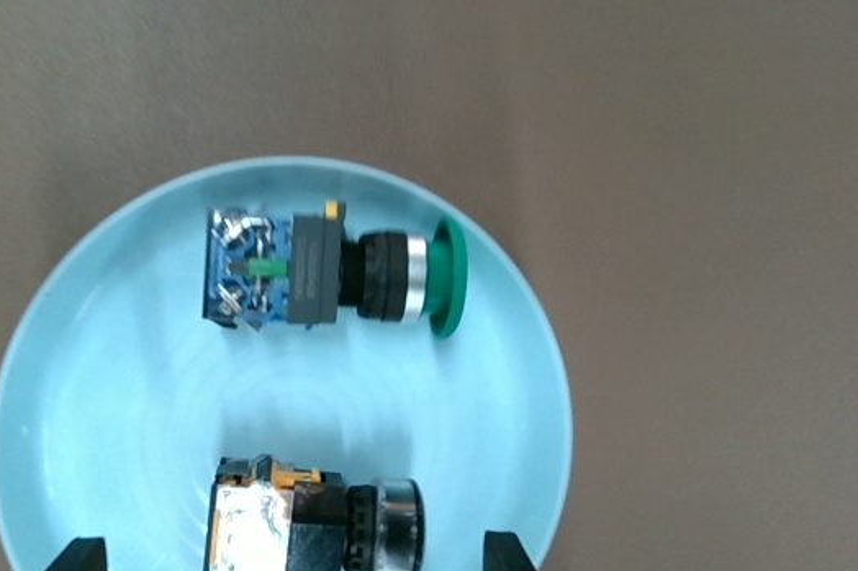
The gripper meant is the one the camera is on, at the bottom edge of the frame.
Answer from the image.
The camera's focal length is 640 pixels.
how far is the blue plate seen at (x=125, y=395) off the gripper line vertically in the hand cam Answer: up by 1 inch
Which way must you shift to be aligned with the blue plate seen at (x=125, y=395): left or right? Answer: left
How far should the end effector advance along its axis to be level with the blue plate seen at (x=125, y=395)? Answer: 2 inches
